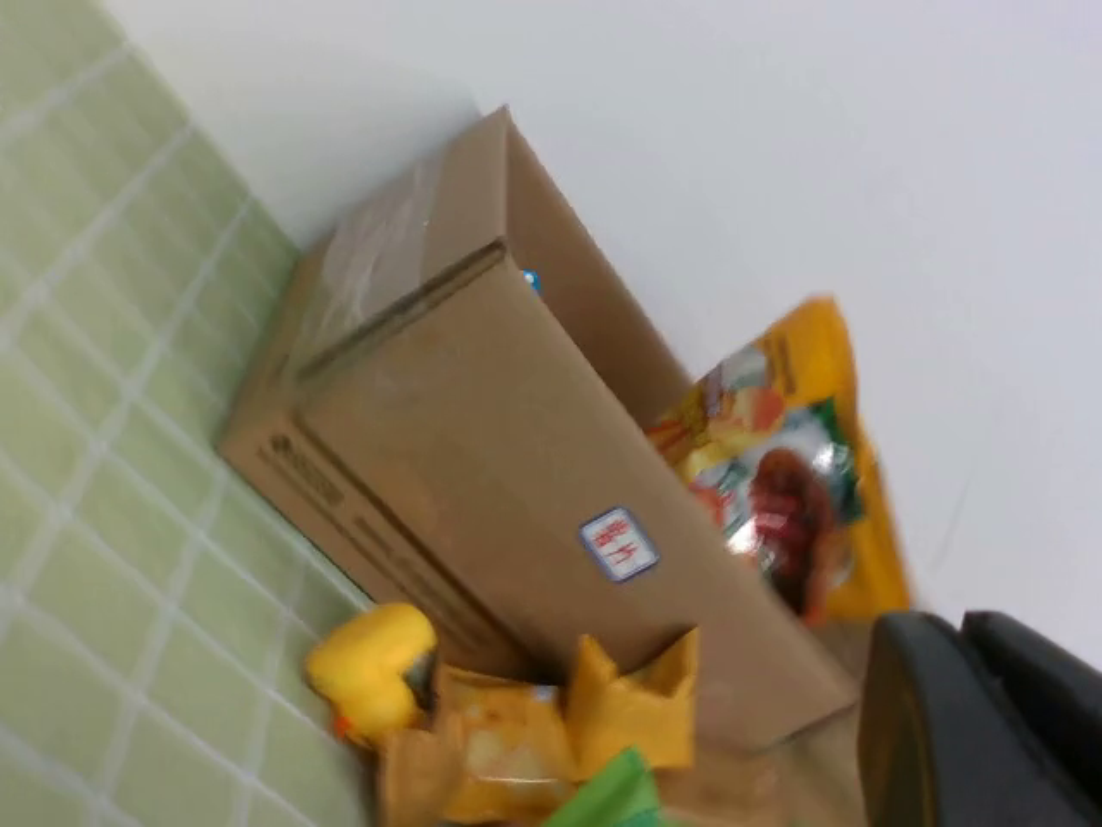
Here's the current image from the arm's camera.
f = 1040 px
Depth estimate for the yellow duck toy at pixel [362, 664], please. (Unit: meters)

0.405

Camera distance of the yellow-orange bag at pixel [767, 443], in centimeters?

54.0

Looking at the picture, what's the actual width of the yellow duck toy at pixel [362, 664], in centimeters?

5.0

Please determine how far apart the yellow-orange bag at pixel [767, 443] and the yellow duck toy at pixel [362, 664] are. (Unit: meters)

0.244

